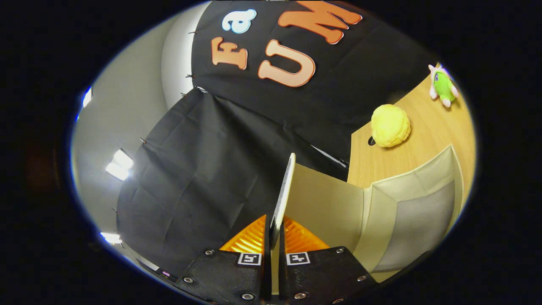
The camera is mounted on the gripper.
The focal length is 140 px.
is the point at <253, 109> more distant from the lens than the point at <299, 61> Yes.
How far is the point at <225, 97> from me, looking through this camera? 1.029 m.
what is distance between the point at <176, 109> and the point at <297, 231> 1.384 m.
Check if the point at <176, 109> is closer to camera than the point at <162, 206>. No.
